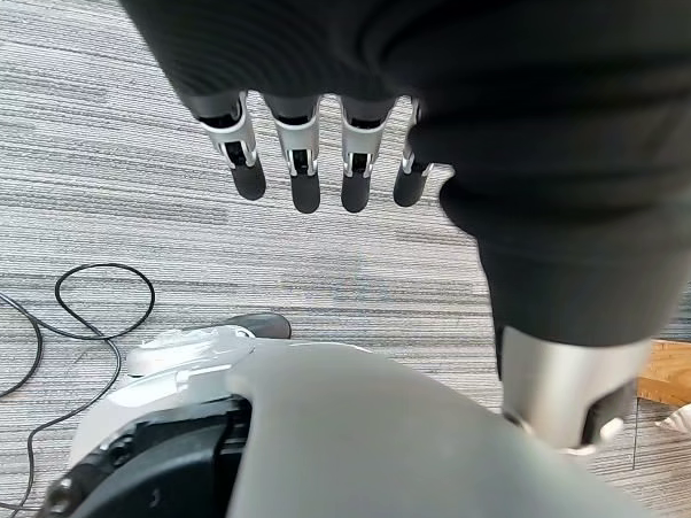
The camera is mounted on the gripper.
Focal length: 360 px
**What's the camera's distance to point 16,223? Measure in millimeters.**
Approximately 550 millimeters.

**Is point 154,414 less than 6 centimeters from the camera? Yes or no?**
No.

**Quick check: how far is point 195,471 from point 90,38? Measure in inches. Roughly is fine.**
Approximately 30 inches.

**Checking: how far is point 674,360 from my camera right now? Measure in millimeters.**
Approximately 740 millimeters.

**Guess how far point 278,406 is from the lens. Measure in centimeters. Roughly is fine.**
Approximately 9 centimeters.

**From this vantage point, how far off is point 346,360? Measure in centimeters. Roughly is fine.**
Approximately 11 centimeters.

